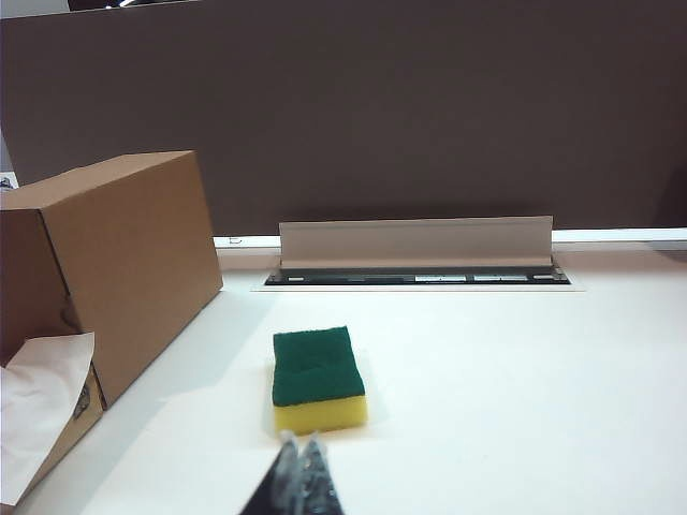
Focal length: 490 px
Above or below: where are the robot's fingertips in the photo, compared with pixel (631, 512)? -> Above.
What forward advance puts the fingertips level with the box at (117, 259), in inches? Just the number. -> 11.4
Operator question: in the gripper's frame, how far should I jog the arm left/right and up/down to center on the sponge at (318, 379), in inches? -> left 0.8, down 7.9
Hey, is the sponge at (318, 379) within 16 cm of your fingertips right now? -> No.
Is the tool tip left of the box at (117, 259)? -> No.
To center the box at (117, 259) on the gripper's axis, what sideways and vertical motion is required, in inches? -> left 7.7, down 5.5
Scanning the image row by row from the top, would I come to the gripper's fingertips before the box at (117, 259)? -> No.
